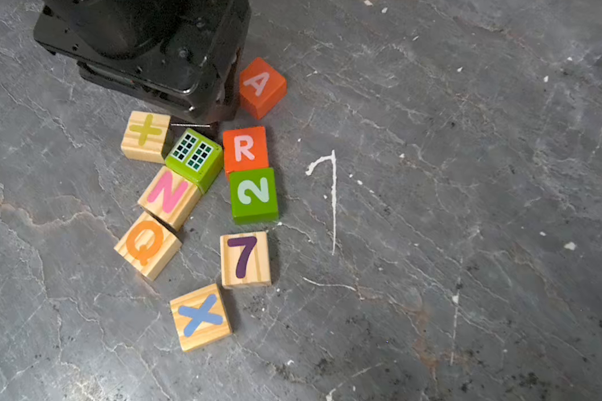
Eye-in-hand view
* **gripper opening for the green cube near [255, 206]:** 2.9 centimetres
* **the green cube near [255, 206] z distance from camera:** 24.1 centimetres
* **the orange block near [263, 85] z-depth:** 26.7 centimetres
